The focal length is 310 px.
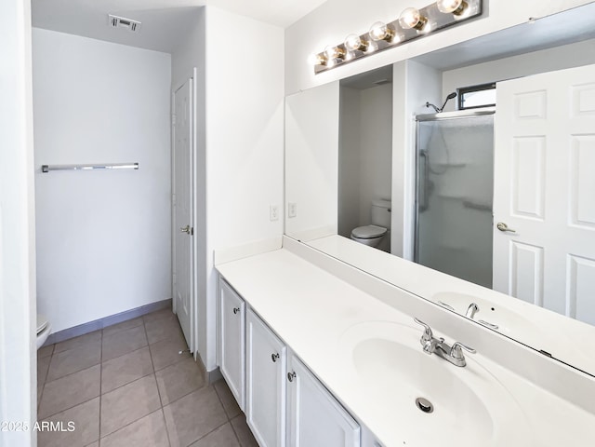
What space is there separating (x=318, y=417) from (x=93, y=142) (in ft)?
8.25

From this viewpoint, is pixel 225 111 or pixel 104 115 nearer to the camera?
pixel 225 111

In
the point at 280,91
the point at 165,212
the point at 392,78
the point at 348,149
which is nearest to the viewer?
the point at 392,78

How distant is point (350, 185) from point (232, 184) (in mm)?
743

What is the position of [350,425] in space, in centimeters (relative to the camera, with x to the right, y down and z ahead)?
(14, 55, 85)

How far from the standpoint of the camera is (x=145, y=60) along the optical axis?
2.56 m

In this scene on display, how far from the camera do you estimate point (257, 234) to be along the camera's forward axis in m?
2.10

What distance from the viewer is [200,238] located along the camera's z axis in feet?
6.61

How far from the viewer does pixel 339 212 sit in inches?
69.5

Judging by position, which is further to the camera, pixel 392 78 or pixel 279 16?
pixel 279 16

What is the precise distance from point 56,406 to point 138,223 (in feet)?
4.57

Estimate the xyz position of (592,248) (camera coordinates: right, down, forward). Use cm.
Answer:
(82, 7, 86)

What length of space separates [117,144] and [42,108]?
19.9 inches

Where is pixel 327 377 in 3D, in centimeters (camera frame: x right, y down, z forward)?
(9, 47, 94)

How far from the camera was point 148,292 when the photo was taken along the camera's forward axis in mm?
2842

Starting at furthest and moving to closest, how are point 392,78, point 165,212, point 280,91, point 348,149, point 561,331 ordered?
point 165,212 → point 280,91 → point 348,149 → point 392,78 → point 561,331

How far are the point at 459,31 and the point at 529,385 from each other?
3.84 ft

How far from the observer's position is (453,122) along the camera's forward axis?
1.16 meters

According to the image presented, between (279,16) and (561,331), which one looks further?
(279,16)

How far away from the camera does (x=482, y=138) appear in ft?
3.54

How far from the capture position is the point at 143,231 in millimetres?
2740

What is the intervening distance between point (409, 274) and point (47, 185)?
2568 millimetres

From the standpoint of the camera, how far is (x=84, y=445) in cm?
156
